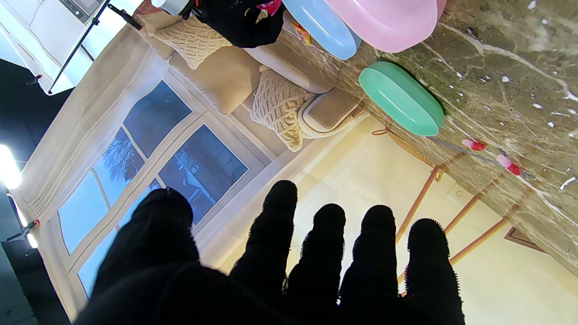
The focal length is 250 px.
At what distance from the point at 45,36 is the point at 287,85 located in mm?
1637

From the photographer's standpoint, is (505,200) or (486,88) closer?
(486,88)

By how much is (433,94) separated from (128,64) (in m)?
1.036

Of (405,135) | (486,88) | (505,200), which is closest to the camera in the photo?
(486,88)

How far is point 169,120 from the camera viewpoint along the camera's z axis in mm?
796

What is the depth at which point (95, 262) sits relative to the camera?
0.745 meters

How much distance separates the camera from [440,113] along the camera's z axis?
0.979ft

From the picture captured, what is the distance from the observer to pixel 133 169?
0.787 metres

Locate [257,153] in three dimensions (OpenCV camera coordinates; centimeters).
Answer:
(-9.6, -3.6, 67.8)

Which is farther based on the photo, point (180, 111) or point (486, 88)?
point (180, 111)

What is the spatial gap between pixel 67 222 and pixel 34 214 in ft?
0.609

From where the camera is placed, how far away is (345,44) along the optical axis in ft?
1.050

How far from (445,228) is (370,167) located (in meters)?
0.195

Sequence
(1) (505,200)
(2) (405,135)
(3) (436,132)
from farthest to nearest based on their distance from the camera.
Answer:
1. (2) (405,135)
2. (1) (505,200)
3. (3) (436,132)

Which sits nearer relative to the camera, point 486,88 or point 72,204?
point 486,88

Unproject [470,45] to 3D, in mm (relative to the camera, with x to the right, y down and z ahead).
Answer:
(135, -92, 185)

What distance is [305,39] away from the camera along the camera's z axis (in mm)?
477

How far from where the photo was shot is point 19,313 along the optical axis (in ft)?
5.751

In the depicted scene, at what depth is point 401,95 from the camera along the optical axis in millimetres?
308

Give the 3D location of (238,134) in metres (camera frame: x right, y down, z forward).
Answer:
(-0.156, -0.093, 0.710)

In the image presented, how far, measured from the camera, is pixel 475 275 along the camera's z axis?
47.8cm

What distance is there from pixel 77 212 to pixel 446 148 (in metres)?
1.070

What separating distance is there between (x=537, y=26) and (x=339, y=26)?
208mm
